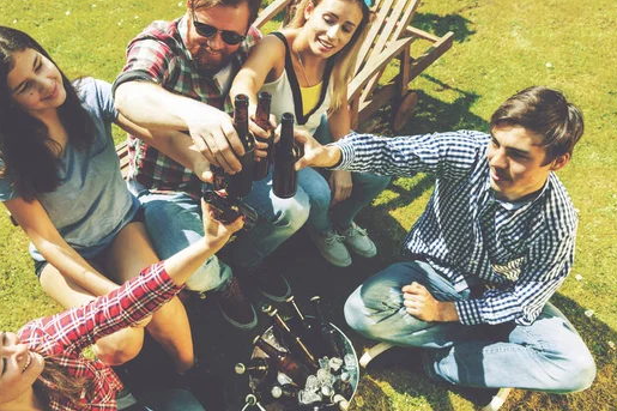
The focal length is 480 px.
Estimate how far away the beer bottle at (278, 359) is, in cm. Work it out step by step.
Opposite edges: (254, 340), (306, 379)
True span ~ 38.2 cm
Apparent span = sqrt((306 - 254)**2 + (379 - 340)**2) = 65 px
Depth = focal length * true span / apparent span = 480 * 38.2 / 65 = 282.1 cm
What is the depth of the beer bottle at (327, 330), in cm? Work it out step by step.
Opposite edges: (316, 295), (335, 357)
True span ~ 39.9 cm
Apparent span = sqrt((335 - 316)**2 + (357 - 295)**2) = 65 px
Depth = focal length * true span / apparent span = 480 * 39.9 / 65 = 294.6 cm
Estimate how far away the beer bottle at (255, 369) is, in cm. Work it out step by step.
Opposite edges: (235, 365), (273, 369)
True span ~ 22.4 cm
Apparent span = sqrt((273 - 235)**2 + (369 - 365)**2) = 38 px
Depth = focal length * true span / apparent span = 480 * 22.4 / 38 = 282.9 cm
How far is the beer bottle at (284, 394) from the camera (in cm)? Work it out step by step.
Opposite edges: (269, 391), (298, 394)
True span ~ 16.3 cm
Apparent span = sqrt((298 - 269)**2 + (394 - 391)**2) = 29 px
Depth = focal length * true span / apparent span = 480 * 16.3 / 29 = 269.8 cm
